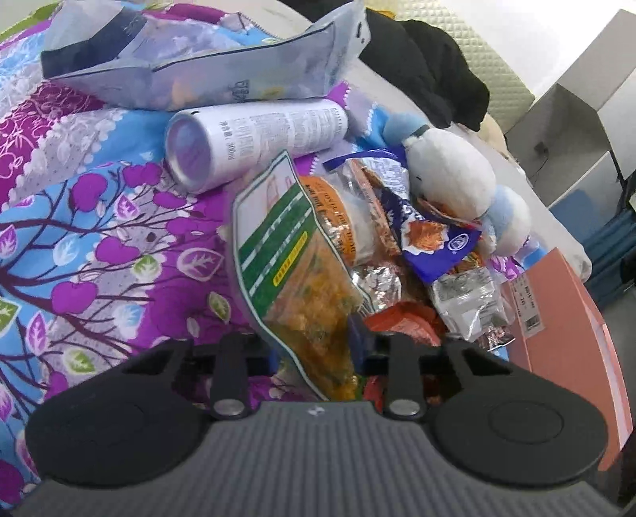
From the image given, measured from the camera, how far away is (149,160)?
17.7 cm

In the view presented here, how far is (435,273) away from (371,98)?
0.283 meters

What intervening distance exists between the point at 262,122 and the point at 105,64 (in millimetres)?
132

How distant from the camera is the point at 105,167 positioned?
142 millimetres

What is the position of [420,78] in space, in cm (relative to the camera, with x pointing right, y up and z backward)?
(22.9, 38.1, -55.5)

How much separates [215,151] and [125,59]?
0.349 ft

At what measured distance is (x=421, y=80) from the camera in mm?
558

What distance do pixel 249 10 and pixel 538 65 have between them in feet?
6.748

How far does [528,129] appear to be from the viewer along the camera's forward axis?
1622mm

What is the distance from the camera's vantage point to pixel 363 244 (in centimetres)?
22.1

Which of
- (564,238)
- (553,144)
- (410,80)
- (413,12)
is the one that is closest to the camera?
(410,80)

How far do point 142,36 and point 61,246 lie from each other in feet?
0.627

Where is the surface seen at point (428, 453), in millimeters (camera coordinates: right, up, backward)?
(21, -39, -44)

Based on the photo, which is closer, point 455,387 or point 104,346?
point 455,387

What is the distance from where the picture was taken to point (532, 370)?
0.824ft

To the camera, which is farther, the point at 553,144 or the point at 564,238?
the point at 553,144

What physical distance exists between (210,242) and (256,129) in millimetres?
87

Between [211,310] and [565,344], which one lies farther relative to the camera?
[565,344]

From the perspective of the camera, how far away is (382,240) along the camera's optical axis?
23.3 cm

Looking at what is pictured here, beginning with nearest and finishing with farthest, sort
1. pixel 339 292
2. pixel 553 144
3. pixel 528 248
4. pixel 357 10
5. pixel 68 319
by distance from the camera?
pixel 68 319 < pixel 339 292 < pixel 357 10 < pixel 528 248 < pixel 553 144

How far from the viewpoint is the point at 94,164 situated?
0.459ft

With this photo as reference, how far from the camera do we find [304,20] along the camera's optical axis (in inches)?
16.80

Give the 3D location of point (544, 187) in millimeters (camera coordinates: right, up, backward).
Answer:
(1638, 452, -1659)
